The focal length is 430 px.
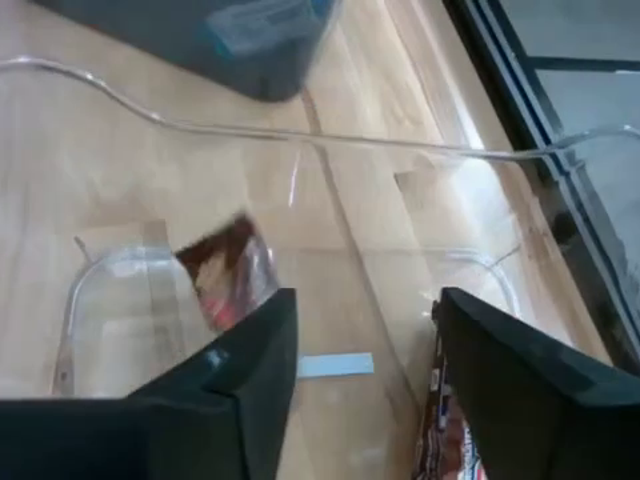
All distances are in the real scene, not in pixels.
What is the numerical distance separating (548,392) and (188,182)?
0.673 feet

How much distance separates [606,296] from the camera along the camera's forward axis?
0.801 ft

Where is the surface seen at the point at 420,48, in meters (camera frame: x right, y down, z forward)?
(0.074, -0.141, 0.316)

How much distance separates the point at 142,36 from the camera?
0.253m

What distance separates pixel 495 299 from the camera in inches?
9.59

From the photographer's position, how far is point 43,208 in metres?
0.209

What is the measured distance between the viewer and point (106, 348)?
191 mm

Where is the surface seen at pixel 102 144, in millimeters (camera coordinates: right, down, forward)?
(-113, -50, 229)

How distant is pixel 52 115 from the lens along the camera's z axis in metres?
0.230

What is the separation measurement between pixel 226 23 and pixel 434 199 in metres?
0.161

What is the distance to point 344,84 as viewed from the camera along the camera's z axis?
0.284 metres

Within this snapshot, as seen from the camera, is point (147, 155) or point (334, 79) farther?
point (334, 79)

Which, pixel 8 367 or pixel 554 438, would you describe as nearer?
pixel 554 438

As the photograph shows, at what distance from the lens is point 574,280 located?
26.1 cm

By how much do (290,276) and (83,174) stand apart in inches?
4.53

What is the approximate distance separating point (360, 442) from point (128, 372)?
0.107 meters

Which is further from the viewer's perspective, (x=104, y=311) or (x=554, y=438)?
(x=104, y=311)

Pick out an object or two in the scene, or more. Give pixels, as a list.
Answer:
- dark brown bar (224, 279)
